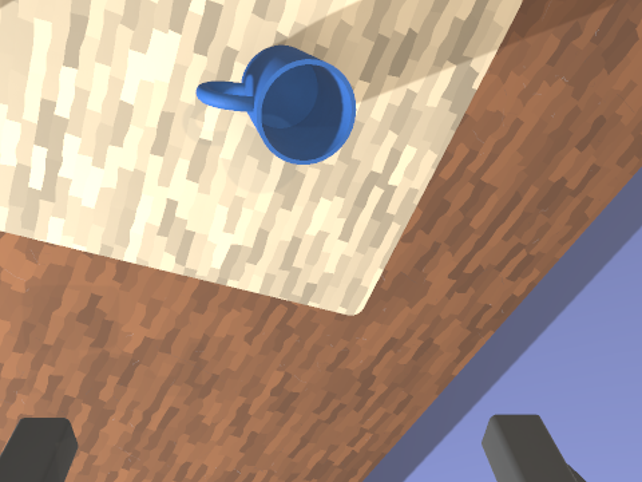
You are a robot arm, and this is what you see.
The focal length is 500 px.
The jaws are nearer to one of the mug and the spot at (155, 334), namely the mug.
The distance between the camera and the spot at (514, 63) comes out to 426 mm.
Distance from the fingertips to the spot at (129, 111): 353 mm.
The left-right offset of the spot at (514, 63) with respect to the end effector is 202 mm to the right.
